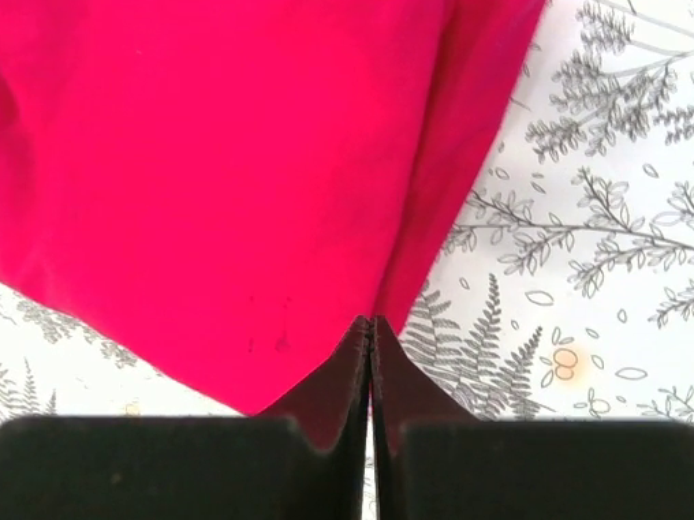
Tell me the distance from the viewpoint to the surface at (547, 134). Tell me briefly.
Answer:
I'd estimate 0.186 m.
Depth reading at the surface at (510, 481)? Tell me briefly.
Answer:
Estimated at 0.031 m.
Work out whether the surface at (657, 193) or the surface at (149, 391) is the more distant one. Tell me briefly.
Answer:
The surface at (149, 391) is further.
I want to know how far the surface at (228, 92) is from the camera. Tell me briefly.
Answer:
About 0.200 m from the camera.
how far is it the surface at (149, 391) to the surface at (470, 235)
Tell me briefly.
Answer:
About 0.201 m, straight-line.
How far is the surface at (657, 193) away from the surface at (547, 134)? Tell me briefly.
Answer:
Around 0.043 m, point to point.
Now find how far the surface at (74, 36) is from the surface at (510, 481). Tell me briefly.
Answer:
That's roughly 0.251 m.
